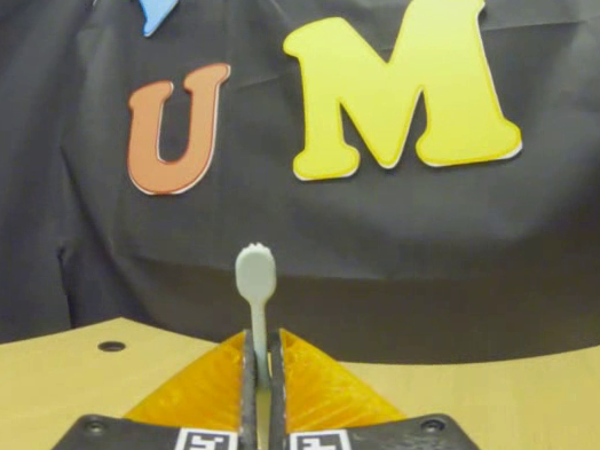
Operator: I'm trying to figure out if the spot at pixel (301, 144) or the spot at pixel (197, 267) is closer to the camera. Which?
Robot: spot at pixel (301, 144)
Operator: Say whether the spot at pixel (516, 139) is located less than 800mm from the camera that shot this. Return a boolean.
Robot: True
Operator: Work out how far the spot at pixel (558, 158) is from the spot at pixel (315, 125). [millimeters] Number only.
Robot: 382
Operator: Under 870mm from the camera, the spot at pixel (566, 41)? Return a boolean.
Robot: True
